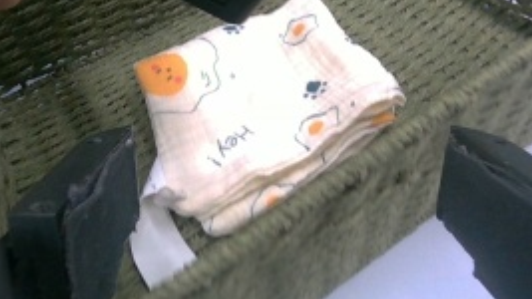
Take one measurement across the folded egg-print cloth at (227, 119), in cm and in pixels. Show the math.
Physical size ≈ 14.8 cm
Opposite edges: (151, 168), (351, 41)
Size in the image = √((351 - 151)² + (168 - 41)²) = 237 px
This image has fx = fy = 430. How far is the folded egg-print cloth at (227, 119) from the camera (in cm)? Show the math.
Distance from the camera = focal length × physical size / size in the image = 430 × 14.8 / 237 = 26.9 cm
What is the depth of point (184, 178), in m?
0.244
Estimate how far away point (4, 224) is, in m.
0.235
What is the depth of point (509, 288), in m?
0.077
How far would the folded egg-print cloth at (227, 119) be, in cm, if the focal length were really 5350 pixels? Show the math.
Distance from the camera = focal length × physical size / size in the image = 5350 × 14.8 / 237 = 334.1 cm
